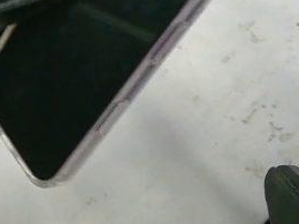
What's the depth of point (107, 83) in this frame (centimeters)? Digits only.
20.0
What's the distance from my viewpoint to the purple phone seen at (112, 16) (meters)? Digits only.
0.199
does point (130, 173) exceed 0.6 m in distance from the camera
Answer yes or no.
no
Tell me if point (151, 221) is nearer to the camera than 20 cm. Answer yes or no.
no
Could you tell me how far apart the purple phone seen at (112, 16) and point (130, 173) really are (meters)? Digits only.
0.245
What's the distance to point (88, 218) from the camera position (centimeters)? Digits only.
42.0
